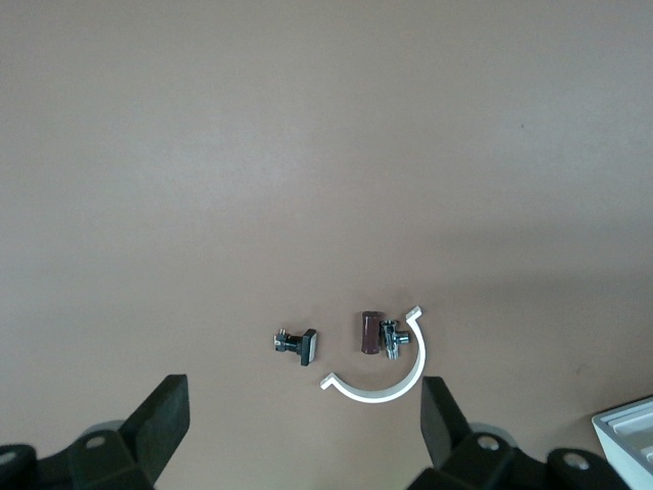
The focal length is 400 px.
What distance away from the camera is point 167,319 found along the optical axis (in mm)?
650

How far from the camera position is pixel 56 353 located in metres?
0.674

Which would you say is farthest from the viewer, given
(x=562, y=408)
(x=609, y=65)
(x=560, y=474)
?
(x=562, y=408)

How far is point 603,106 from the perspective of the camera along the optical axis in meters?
0.552

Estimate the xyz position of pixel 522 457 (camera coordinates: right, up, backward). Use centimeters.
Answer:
(5.2, -5.7, -10.6)

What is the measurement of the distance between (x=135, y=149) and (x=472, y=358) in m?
0.622

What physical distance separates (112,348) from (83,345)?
0.173 feet

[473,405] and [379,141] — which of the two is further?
[473,405]

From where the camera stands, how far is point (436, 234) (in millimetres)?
597

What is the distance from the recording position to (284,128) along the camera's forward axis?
590mm

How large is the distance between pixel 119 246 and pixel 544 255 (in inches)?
26.12

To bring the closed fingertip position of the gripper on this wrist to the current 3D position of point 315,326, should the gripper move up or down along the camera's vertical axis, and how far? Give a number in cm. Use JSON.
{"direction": "down", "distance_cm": 6.0}

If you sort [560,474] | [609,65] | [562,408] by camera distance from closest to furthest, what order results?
[560,474] < [609,65] < [562,408]

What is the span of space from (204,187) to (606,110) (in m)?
0.596

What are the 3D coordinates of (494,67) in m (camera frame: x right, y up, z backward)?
(0.233, 0.257, -0.556)

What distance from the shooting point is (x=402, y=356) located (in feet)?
2.063

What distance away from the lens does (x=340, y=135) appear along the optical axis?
586mm

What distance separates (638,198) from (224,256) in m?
0.621

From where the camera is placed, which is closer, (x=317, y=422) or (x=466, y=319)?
(x=466, y=319)

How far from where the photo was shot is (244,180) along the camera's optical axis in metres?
0.606

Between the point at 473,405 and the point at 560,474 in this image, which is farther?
the point at 473,405

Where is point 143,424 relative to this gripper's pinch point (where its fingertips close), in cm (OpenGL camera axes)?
(-4.5, 1.0, 4.8)

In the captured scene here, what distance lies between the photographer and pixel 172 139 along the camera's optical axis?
1.984 ft

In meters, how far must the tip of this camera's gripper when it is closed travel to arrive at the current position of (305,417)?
0.539

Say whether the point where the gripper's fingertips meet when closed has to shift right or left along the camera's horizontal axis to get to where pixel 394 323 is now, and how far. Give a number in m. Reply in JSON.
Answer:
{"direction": "right", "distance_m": 0.110}

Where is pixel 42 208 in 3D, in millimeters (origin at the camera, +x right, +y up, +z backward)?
(-468, 66, -638)

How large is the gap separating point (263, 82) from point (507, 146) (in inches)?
14.52
